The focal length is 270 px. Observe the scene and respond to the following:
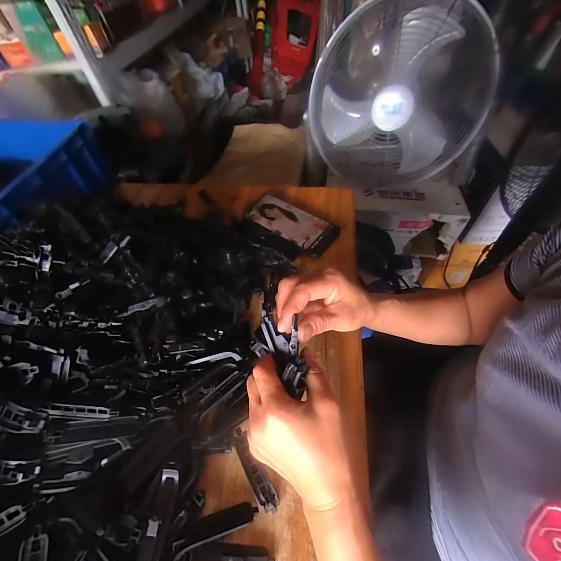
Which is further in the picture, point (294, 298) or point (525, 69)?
point (525, 69)

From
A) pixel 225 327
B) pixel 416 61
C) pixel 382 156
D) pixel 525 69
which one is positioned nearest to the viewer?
pixel 225 327

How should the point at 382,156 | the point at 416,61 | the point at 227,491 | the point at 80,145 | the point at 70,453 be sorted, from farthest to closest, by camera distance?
the point at 382,156 > the point at 416,61 > the point at 80,145 > the point at 227,491 > the point at 70,453

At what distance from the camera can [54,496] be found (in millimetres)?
231

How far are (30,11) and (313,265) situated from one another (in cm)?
126.7

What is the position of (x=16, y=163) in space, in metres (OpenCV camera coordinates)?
(-0.588, -0.261, 0.608)

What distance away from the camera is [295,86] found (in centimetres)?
198.4

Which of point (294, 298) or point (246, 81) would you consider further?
point (246, 81)

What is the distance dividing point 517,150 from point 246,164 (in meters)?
0.87

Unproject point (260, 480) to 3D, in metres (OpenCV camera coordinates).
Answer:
(-0.019, 0.190, 0.260)

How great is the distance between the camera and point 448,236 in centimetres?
85.0

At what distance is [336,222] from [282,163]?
2.441ft

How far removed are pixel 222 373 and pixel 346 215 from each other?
0.33 m

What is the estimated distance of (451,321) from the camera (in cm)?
35.9

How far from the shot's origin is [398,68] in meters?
0.60

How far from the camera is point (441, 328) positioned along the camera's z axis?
0.36 metres

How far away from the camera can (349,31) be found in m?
0.58

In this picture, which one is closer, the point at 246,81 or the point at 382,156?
the point at 382,156

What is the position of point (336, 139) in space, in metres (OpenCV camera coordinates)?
(0.169, -0.428, 0.829)

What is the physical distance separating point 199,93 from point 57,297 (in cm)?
182.2

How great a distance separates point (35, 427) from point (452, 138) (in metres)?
0.95

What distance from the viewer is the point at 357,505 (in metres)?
0.20

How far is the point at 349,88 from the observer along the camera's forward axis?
2.449ft
